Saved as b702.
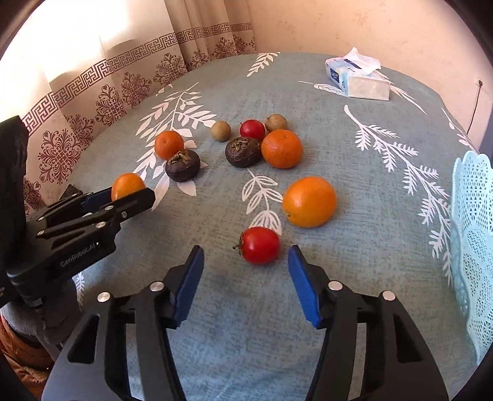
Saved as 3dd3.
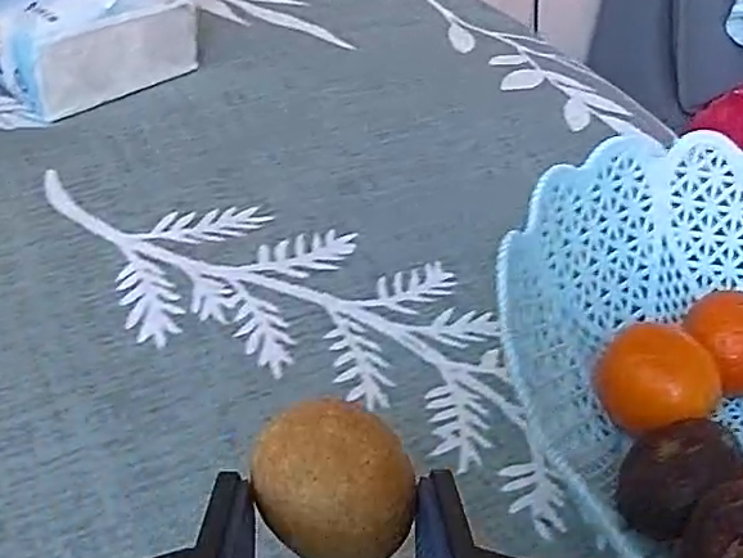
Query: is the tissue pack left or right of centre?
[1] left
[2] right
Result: 1
